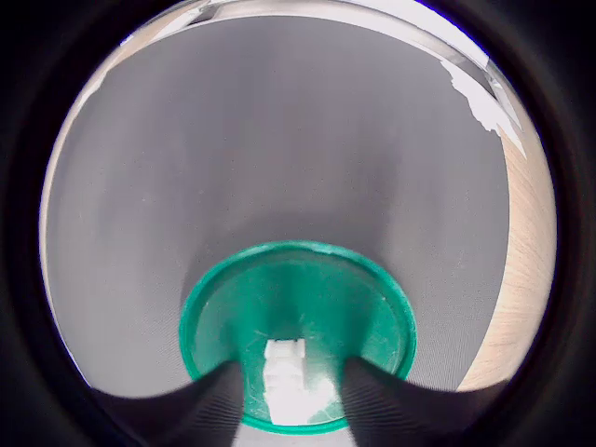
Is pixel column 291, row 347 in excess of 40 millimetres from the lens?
Yes
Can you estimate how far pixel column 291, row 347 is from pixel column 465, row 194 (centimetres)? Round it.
9 centimetres
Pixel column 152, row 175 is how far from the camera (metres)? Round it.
The depth is 0.09 metres.
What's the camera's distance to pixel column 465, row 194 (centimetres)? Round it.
I'd say 9 centimetres.
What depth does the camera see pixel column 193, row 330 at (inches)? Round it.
The camera is 3 inches from pixel column 193, row 330.
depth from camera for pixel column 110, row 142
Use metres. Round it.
Pixel column 110, row 142 sits about 0.09 metres away.
